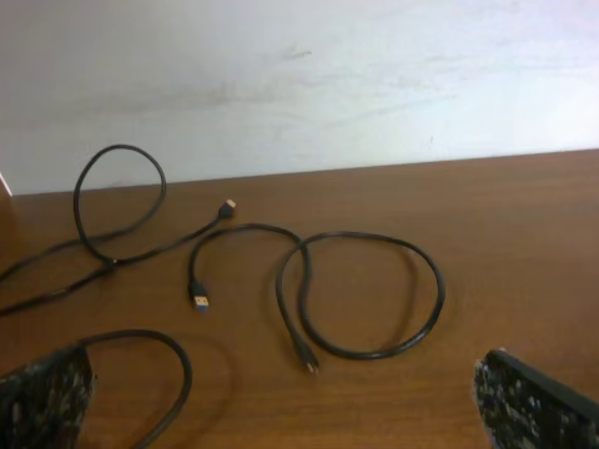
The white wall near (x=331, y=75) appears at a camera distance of 56.0 centimetres.
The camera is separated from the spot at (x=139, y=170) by 64.7 centimetres.
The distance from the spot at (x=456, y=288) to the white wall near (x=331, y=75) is 34.1 centimetres.
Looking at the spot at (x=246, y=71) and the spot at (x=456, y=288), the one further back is the spot at (x=246, y=71).
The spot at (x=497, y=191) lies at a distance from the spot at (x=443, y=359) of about 29.2 centimetres.
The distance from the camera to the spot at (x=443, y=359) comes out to 30.2 centimetres.
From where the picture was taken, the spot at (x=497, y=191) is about 51.3 centimetres away.
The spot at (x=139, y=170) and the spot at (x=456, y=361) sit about 54.4 centimetres from each other.
